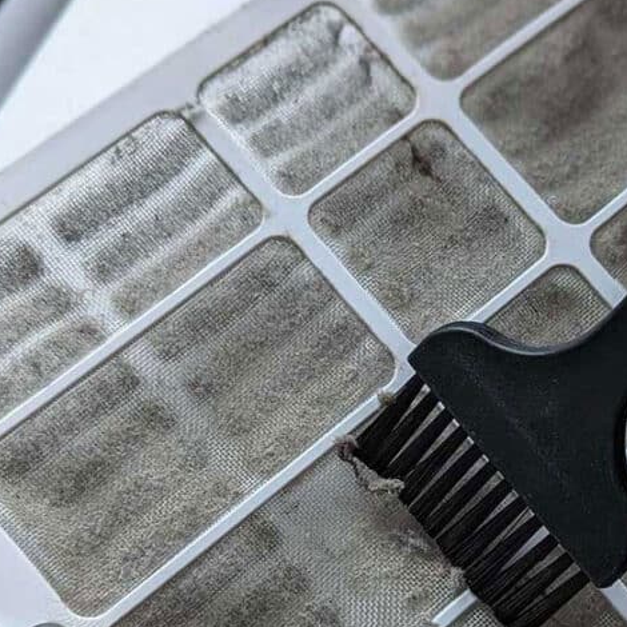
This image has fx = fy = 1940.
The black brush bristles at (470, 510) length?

51 millimeters

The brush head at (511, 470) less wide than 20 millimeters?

no

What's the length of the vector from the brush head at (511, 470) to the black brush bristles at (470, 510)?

13 millimeters

